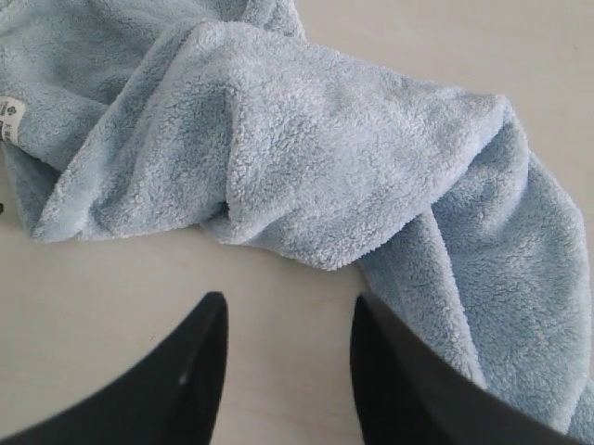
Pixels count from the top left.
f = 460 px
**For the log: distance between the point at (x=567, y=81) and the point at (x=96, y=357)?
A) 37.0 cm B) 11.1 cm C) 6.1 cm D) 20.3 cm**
A) 37.0 cm

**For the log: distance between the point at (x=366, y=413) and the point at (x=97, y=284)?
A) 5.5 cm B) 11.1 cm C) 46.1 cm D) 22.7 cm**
D) 22.7 cm

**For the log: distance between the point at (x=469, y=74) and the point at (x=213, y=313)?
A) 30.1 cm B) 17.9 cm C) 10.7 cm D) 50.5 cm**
A) 30.1 cm

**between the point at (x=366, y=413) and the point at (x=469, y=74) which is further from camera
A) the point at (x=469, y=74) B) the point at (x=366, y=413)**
A) the point at (x=469, y=74)

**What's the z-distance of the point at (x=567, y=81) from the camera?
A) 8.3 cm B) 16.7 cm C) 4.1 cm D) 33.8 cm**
D) 33.8 cm

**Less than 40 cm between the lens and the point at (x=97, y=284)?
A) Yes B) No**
A) Yes

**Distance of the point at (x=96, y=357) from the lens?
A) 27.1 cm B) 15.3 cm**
A) 27.1 cm

